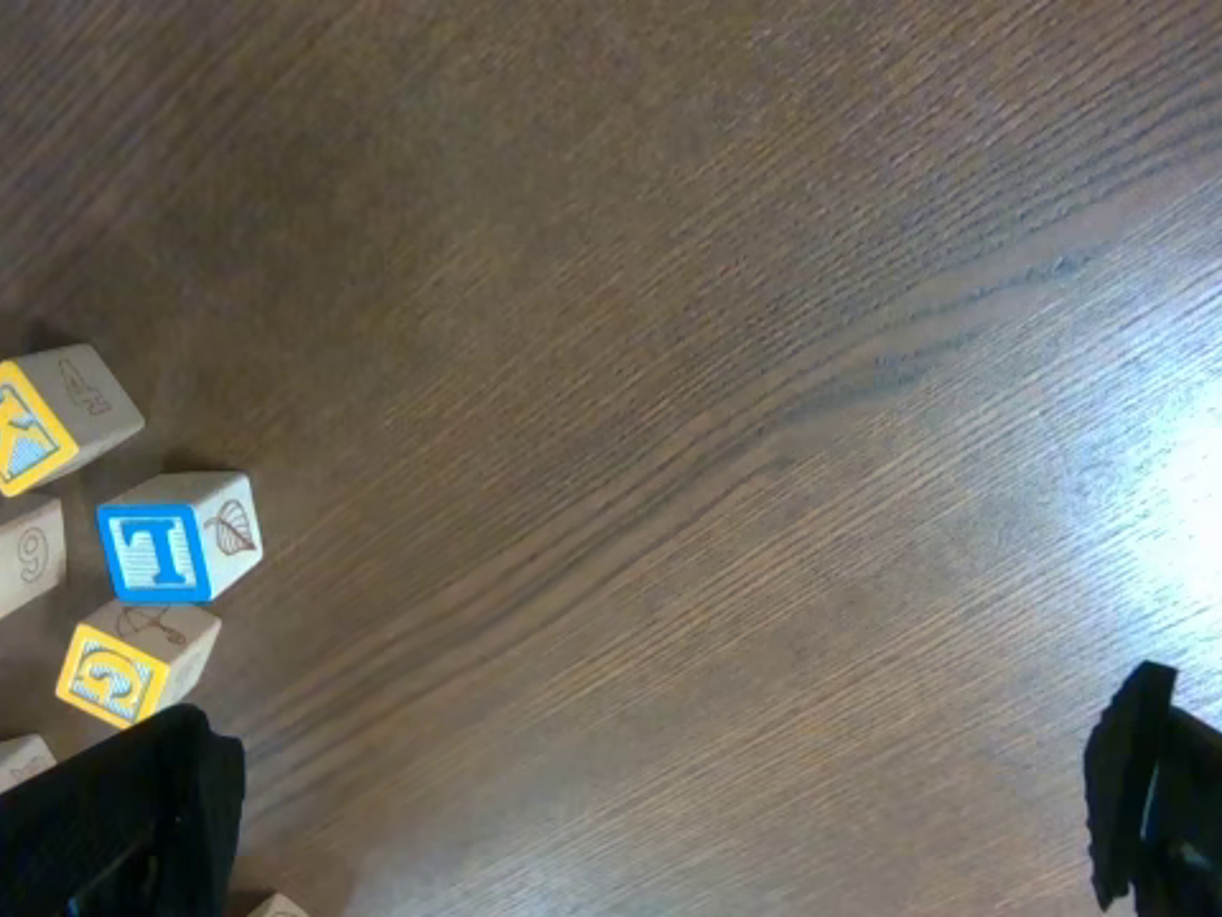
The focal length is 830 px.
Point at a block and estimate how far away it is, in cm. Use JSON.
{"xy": [44, 416], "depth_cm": 22.4}
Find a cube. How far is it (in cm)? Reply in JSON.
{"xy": [179, 526], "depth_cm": 23.1}
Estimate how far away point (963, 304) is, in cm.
22.7
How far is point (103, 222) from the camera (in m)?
0.240
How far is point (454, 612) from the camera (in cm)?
26.7
